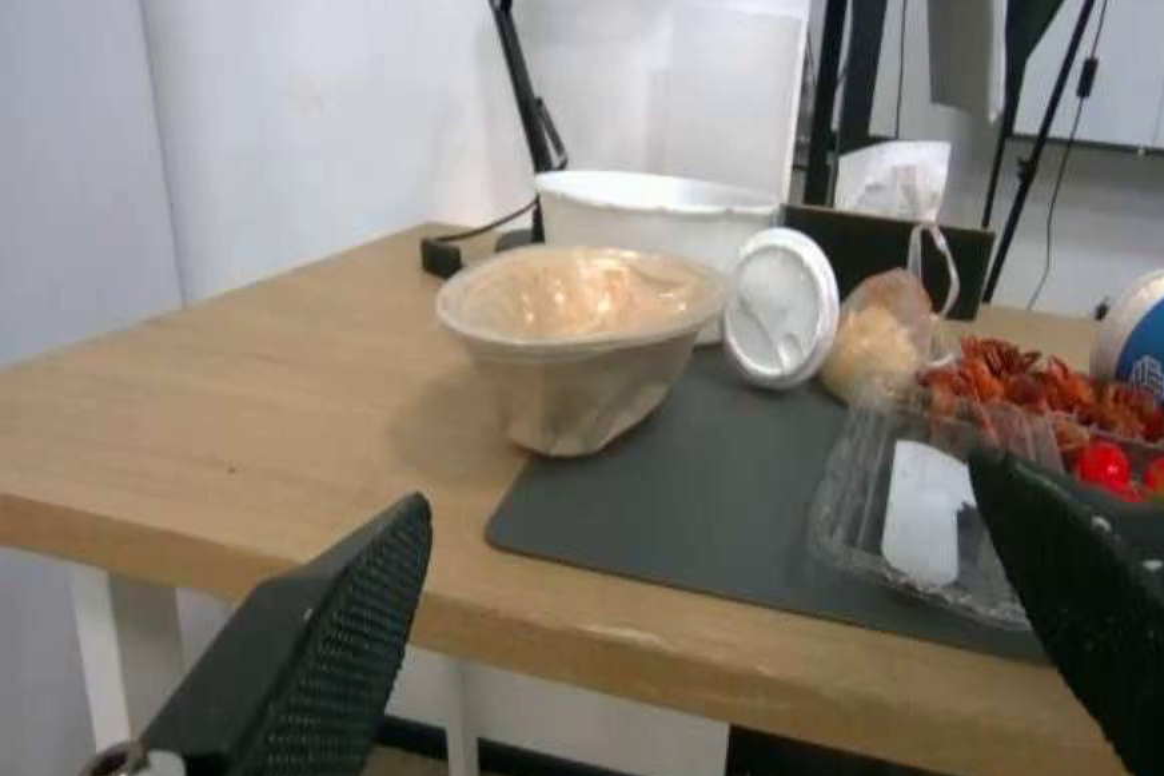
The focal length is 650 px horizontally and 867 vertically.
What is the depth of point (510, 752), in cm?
111.0
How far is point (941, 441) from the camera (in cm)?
39.1
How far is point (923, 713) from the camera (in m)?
0.231
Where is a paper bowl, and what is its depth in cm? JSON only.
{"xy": [562, 371], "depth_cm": 30.9}
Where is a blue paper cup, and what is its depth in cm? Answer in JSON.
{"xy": [1163, 338], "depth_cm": 44.9}
